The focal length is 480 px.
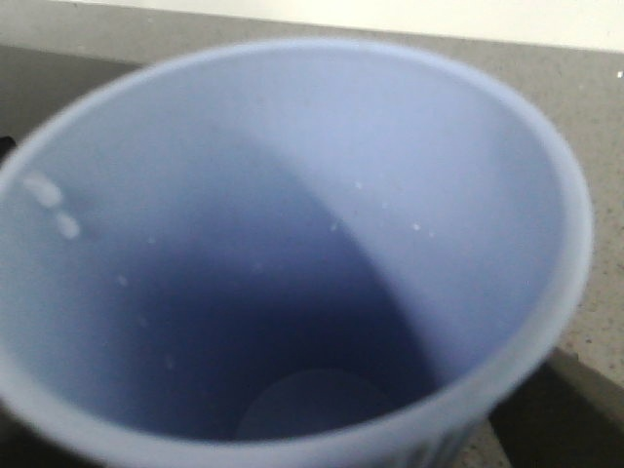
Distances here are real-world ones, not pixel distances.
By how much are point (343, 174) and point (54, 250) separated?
0.068 m

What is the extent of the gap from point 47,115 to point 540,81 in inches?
11.78

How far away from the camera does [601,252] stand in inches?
7.72

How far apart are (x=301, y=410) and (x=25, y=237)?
106mm

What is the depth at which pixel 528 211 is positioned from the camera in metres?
0.085

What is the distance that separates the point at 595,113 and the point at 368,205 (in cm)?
20.5

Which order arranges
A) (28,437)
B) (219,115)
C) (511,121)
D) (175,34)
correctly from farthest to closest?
(175,34) > (219,115) > (511,121) > (28,437)

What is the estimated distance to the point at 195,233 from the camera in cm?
11.7

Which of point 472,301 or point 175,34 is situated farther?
point 175,34

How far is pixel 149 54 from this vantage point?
36.5 centimetres

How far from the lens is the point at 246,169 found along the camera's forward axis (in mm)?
121

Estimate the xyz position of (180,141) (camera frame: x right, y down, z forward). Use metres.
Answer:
(-0.031, -0.019, 0.109)

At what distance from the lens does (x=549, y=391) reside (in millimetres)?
82

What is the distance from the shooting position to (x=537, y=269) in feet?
0.253

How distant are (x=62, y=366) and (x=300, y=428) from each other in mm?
91

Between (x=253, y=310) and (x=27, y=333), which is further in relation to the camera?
(x=253, y=310)

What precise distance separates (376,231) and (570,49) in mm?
273

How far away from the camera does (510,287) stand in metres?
0.089

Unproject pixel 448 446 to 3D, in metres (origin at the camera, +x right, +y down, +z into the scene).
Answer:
(0.017, 0.029, 0.064)

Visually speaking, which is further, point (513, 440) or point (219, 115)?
point (219, 115)

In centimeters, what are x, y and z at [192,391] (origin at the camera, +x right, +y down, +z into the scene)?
(-3.3, 4.5, 12.8)

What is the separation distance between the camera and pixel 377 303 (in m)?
0.140

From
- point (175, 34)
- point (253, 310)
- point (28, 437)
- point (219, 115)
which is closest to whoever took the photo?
point (28, 437)
